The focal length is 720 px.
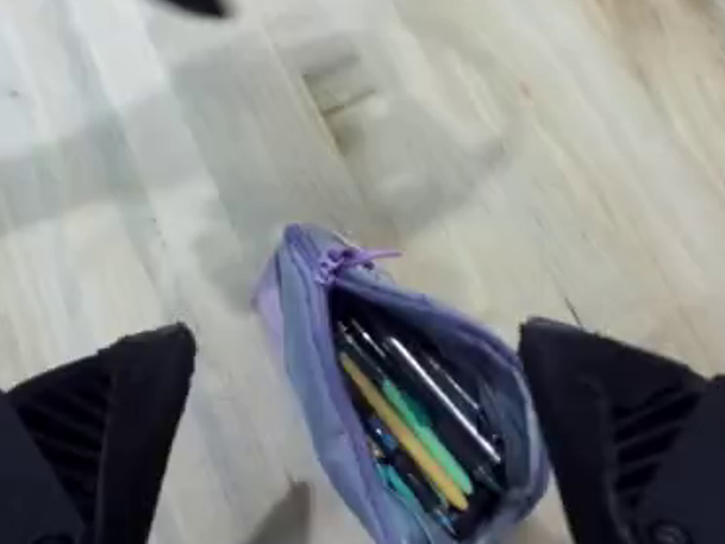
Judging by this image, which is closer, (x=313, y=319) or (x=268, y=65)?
(x=313, y=319)

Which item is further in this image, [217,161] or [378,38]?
[378,38]

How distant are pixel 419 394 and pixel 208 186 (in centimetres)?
21.3

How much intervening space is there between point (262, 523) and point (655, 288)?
295 mm

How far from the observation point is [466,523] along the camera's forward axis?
396 millimetres

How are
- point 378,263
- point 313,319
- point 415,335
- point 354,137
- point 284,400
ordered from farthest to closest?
point 354,137
point 378,263
point 284,400
point 415,335
point 313,319

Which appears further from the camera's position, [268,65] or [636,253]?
[268,65]

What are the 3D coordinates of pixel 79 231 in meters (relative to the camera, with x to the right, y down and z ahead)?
(-0.196, -0.028, 0.492)

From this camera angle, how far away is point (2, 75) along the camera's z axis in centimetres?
53.8

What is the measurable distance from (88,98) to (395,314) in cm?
29.9

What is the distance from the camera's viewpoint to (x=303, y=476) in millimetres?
433

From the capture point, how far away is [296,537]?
42.1 cm

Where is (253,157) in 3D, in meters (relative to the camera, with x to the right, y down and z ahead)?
(-0.079, -0.082, 0.514)

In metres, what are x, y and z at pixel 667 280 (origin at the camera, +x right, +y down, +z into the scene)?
(0.203, 0.006, 0.480)

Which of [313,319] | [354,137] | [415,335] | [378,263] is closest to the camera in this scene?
[313,319]

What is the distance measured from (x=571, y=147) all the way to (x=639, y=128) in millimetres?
54

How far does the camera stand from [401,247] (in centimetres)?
48.8

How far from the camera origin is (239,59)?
0.544 metres

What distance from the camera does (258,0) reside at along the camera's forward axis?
1.851 ft

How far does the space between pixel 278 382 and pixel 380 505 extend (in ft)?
0.419

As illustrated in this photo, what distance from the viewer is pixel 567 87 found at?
0.536 m

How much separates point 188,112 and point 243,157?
56 mm

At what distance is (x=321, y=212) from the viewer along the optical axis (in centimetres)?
49.8
